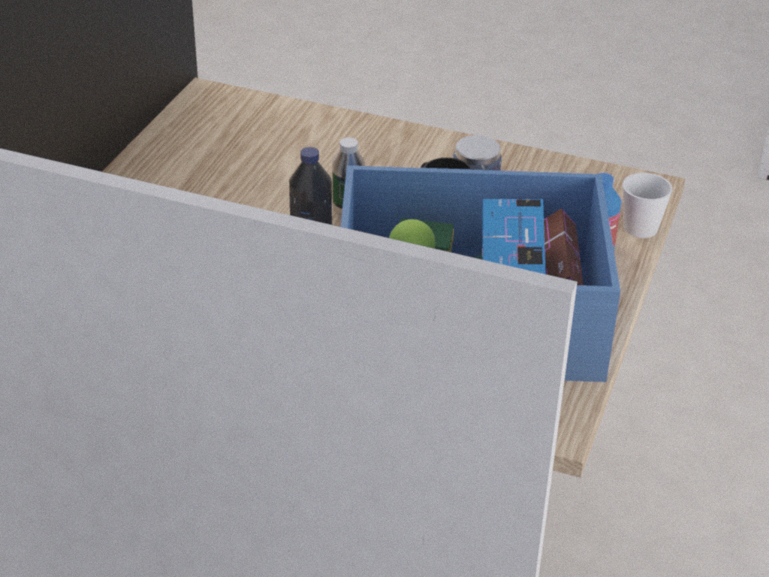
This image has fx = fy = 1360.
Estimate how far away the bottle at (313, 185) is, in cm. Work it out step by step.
Actual size ≈ 6.7 cm
Endpoints: (289, 185), (331, 185)
Size in pixels = 331 - 289 = 42 px
Distance from the camera = focal length × actual size / size in pixels = 1360 × 6.7 / 42 = 217.0 cm
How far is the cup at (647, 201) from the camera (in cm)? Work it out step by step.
Actual size ≈ 10.9 cm
Endpoints: (647, 173), (647, 237)
Size in pixels = 237 - 173 = 64 px
Distance from the camera = focal length × actual size / size in pixels = 1360 × 10.9 / 64 = 231.6 cm
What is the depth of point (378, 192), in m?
2.165
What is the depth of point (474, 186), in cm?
215.2
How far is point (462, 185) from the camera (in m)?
2.152
